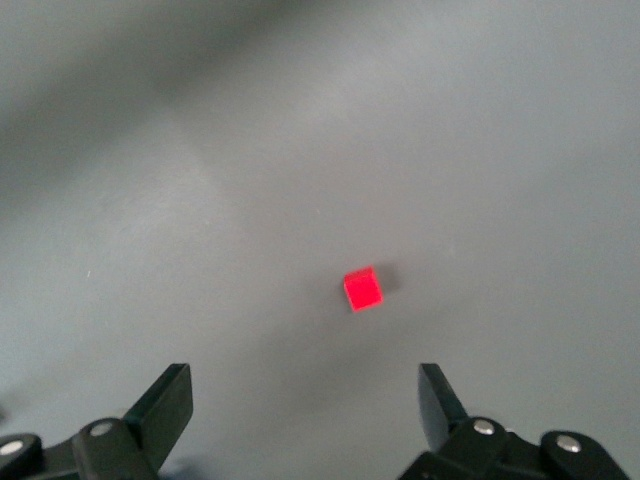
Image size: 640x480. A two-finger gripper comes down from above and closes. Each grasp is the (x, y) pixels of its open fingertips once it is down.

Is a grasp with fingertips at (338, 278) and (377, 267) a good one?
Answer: Yes

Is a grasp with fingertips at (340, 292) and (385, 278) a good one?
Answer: Yes

